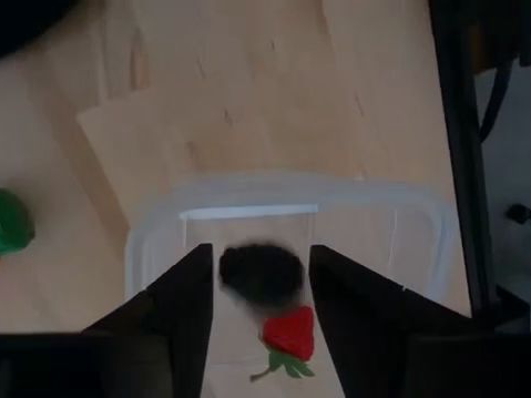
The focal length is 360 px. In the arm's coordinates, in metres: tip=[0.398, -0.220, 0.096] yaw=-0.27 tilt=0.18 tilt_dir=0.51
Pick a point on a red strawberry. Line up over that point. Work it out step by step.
Red strawberry: at (289, 333)
Going straight down, the gripper lands at: (227, 198)
Error right in the picture ≈ 0.041 m
Error up in the picture ≈ -0.093 m
Picture right, in the arm's axes = (cos(yaw), sin(yaw)) = (cos(-0.27), sin(-0.27)) = (0.964, -0.267)
Picture up, in the arm's axes = (-sin(yaw), cos(yaw)) = (0.267, 0.964)
Move = error right × picture right + error up × picture up = 0.041 × (0.964, -0.267) + (-0.093) × (0.267, 0.964) = (0.015, -0.101) m
Target = tip + move = (0.398, -0.220) + (0.015, -0.101) = (0.413, -0.321) m
Length of the move = √(0.015² + (-0.101)²) = 0.102 m
Already lined up (within 0.02 m)? 0.102 ≥ 0.02, so no
